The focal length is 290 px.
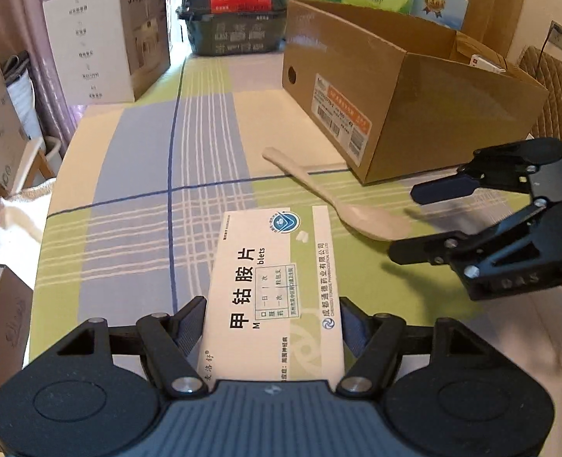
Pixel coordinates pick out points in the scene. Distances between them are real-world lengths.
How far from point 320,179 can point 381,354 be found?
0.176 m

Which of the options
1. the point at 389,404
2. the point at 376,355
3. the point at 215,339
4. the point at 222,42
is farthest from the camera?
the point at 222,42

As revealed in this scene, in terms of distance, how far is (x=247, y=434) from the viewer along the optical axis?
45 mm

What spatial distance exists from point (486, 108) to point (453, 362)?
25.6cm

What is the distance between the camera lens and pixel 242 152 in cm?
24.0

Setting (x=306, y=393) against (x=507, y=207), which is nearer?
(x=306, y=393)

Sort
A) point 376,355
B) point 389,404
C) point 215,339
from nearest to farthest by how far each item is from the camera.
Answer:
point 389,404
point 376,355
point 215,339

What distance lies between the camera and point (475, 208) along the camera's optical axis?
229mm

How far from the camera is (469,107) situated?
0.666 ft

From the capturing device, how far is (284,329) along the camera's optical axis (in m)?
0.116

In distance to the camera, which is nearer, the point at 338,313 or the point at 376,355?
the point at 376,355

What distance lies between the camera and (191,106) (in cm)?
28.5

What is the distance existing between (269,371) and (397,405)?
0.064m

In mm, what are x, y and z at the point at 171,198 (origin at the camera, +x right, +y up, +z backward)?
(-81, 23, -202)

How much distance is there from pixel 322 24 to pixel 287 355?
25.5 centimetres

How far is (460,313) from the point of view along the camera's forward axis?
0.533ft

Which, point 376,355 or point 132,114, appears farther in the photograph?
point 132,114

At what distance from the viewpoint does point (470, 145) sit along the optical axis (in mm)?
244

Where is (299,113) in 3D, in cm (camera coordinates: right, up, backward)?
(2.0, 12.2, -28.9)

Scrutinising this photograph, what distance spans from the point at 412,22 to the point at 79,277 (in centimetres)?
48.9

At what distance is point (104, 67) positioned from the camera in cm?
26.8

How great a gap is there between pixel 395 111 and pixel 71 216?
0.258m

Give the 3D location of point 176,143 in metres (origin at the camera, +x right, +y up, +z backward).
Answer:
(-0.094, 0.077, -0.242)
